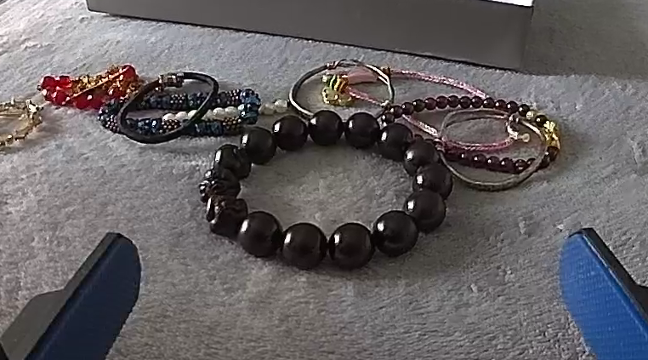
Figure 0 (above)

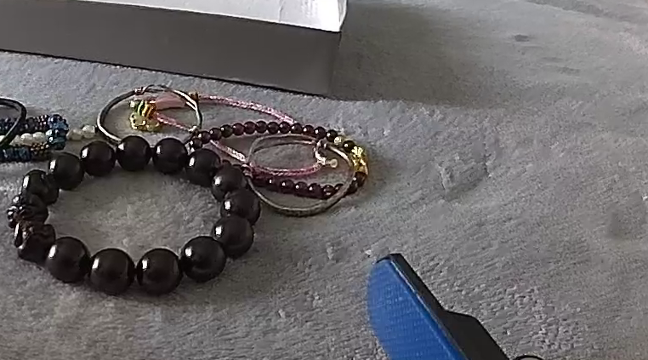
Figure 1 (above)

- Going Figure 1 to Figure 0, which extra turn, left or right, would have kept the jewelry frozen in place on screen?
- Right.
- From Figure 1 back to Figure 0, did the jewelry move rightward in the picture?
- Yes.
